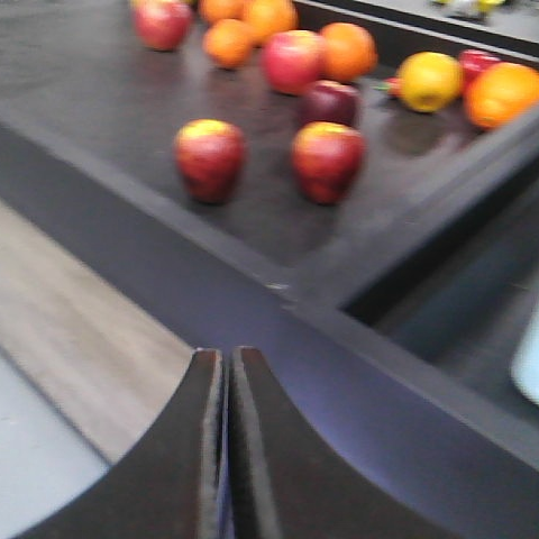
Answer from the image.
Hey, how wide's the gripped apple near (209, 146)? Use a full sentence. Measured across, the gripped apple near (209, 146) comes to 7 cm.
what depth is the gripped apple near (209, 146) at
Use a full sentence. From where the picture was taken, the gripped apple near (209, 146) is about 56 cm away.
